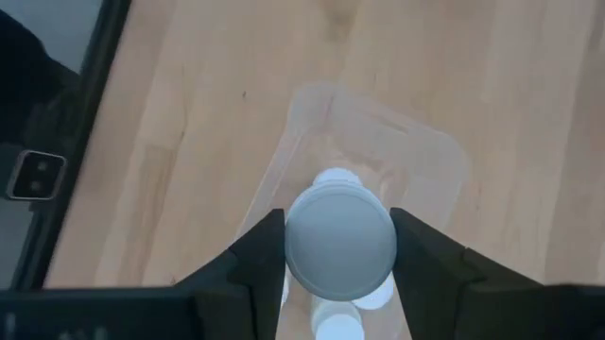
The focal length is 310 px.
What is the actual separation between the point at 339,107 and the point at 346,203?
0.23 metres

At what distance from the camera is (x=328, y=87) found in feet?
1.03

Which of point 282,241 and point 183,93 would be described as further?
point 183,93

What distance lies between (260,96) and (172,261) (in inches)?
7.51

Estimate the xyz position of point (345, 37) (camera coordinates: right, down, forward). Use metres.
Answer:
(0.043, -0.133, 0.309)

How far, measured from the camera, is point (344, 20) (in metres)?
0.31

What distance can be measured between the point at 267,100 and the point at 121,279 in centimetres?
23.3

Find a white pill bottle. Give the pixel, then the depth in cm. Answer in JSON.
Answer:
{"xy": [340, 241], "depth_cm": 9.4}

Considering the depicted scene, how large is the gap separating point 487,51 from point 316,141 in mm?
194

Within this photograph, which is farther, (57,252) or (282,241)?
(57,252)

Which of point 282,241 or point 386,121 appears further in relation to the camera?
point 386,121

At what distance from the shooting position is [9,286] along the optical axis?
0.29m

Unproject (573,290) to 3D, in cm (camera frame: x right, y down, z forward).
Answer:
(3.0, 1.4, 3.4)

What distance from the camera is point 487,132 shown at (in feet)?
1.00

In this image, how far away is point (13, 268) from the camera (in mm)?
293

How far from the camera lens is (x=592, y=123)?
298 mm

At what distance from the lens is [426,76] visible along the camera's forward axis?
0.31 meters

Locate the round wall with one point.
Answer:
(291, 247)

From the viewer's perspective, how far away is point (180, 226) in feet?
1.02
